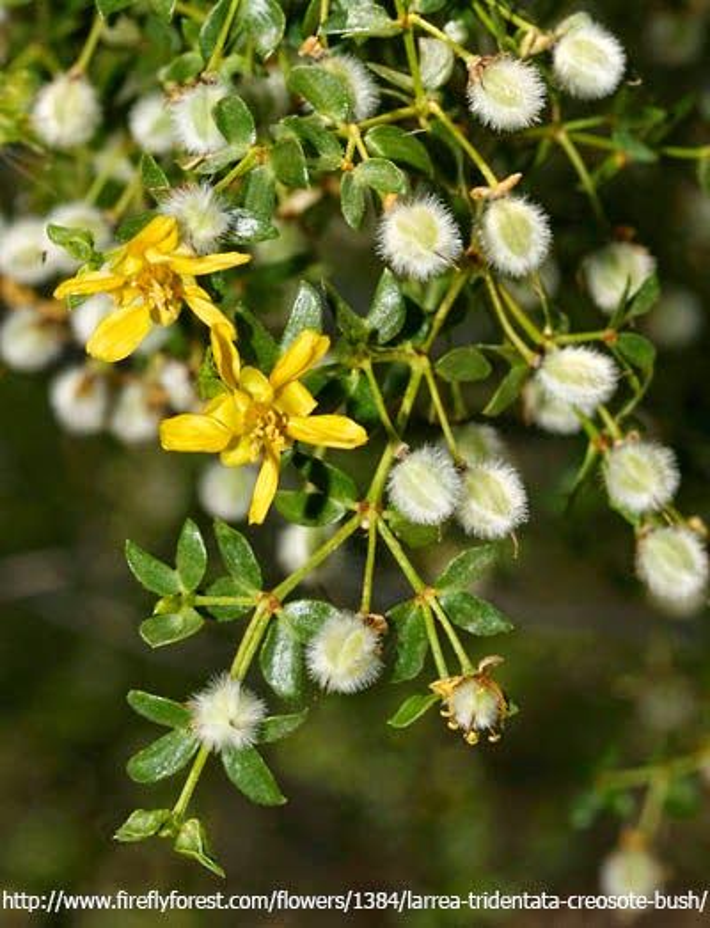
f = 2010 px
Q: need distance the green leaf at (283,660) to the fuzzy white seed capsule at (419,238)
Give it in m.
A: 0.047 metres
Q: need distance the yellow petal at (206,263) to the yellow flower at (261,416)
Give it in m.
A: 0.016 metres
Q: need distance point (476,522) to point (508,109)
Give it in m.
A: 0.044 metres
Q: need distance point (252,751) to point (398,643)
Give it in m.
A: 0.019 metres
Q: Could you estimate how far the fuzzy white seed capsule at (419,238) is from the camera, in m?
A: 0.207 metres
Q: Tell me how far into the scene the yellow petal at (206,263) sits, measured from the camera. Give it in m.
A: 0.202 metres
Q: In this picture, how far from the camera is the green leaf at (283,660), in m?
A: 0.214 metres
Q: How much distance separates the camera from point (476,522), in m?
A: 0.217 metres
